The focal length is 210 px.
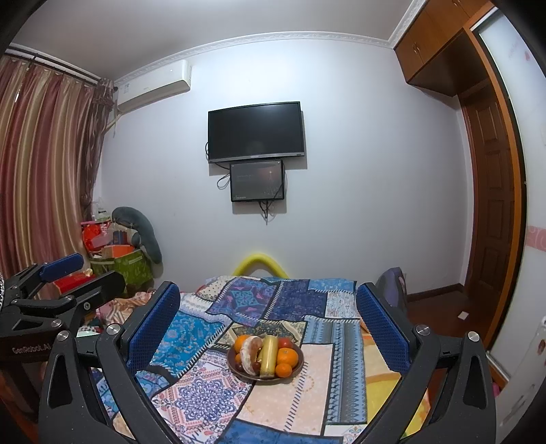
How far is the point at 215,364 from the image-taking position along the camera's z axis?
0.44 m

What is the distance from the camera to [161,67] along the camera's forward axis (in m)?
1.49

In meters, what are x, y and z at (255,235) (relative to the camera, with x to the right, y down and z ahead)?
(-0.082, 0.068, 1.635)

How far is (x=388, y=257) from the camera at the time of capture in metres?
1.54

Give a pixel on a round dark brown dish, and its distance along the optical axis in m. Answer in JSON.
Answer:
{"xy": [232, 364], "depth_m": 0.430}

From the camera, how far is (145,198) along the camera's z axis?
1701 millimetres

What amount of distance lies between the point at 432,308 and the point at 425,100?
76.40 inches

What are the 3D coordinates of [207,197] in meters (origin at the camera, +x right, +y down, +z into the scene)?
(-0.474, -0.230, 1.641)

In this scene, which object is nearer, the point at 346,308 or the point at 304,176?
the point at 346,308

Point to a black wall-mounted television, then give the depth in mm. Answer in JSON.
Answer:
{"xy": [255, 131], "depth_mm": 1463}

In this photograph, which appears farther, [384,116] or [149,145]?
[149,145]

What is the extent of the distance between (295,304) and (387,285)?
1.05 m

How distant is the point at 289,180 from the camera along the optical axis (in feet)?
5.09

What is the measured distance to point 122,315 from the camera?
0.82 m

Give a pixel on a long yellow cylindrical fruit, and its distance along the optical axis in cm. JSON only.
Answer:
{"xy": [269, 355], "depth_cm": 41.6}

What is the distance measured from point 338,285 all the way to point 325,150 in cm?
107.7

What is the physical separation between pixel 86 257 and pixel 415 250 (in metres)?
2.85

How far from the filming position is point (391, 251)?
1529 mm

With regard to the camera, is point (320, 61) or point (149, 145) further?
point (149, 145)

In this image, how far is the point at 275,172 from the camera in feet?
4.85
